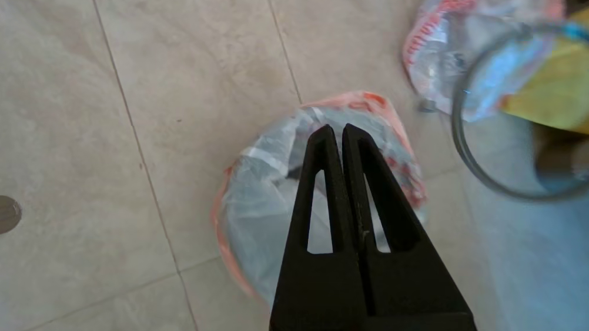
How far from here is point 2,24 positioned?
2.030 ft

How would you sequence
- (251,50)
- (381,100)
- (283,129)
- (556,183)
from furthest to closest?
(556,183) > (251,50) > (381,100) > (283,129)

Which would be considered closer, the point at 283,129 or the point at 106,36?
the point at 283,129

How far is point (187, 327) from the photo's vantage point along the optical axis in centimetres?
66.2

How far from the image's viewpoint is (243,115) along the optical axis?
2.339 feet

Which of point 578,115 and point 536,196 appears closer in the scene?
point 578,115

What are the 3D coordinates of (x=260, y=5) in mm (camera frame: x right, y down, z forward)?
(-68, -316, 744)

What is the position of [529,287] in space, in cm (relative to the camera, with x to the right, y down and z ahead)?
(55.1, 28.5, 87.9)

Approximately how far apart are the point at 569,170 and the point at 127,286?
0.90 m

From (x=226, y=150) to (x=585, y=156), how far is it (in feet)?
2.39

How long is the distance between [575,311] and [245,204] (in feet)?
3.08

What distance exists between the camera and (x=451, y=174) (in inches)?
32.74

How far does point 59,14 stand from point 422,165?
0.74 metres

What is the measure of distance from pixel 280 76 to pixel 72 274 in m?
0.49

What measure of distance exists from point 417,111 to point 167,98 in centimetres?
50.7

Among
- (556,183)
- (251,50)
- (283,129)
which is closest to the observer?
(283,129)

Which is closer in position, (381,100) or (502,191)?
(381,100)

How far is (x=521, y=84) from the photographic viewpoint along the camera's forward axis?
0.67 m

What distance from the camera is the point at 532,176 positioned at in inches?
35.32

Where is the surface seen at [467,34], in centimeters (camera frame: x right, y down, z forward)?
(32.5, -24.8, 69.9)

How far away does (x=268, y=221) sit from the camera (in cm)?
44.8

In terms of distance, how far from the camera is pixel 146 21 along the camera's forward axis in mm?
682

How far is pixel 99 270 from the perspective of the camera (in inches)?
24.94
